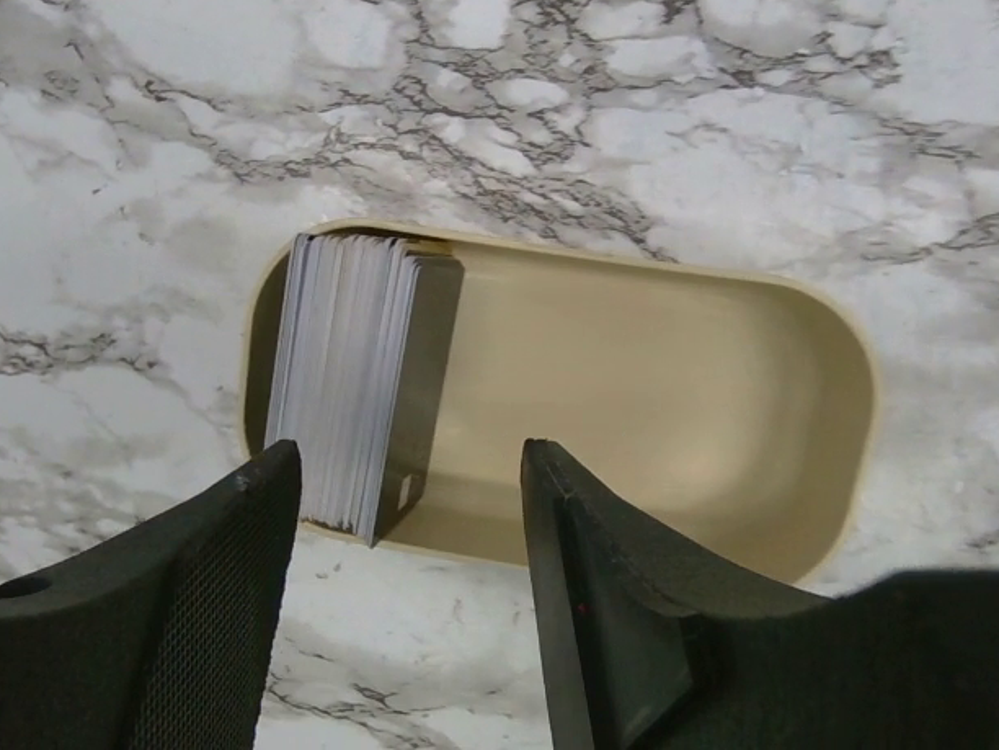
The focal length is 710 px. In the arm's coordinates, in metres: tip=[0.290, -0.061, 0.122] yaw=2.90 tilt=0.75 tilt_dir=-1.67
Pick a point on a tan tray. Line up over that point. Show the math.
Tan tray: at (691, 373)
Where the gripper would land: (462, 378)
Error right in the picture ~ 0.081 m
Error up in the picture ~ 0.003 m
Picture right, in the arm's axes = (cos(yaw), sin(yaw)) = (cos(2.90), sin(2.90)) = (-0.971, 0.239)
Picture up, in the arm's axes = (-sin(yaw), cos(yaw)) = (-0.239, -0.971)
Move = error right * picture right + error up * picture up = 0.081 * (-0.971, 0.239) + 0.003 * (-0.239, -0.971) = (-0.079, 0.016) m
Goal = tip + move = (0.290, -0.061) + (-0.079, 0.016) = (0.211, -0.045) m
Length of the move = sqrt((-0.079)**2 + 0.016**2) = 0.081 m
Lined up already (within 0.02 m)? 0.081 >= 0.02, so no
